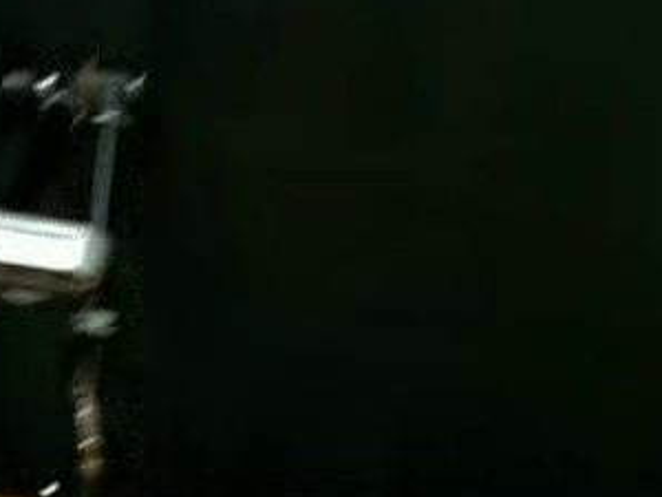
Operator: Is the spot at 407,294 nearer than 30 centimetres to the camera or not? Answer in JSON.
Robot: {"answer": false}
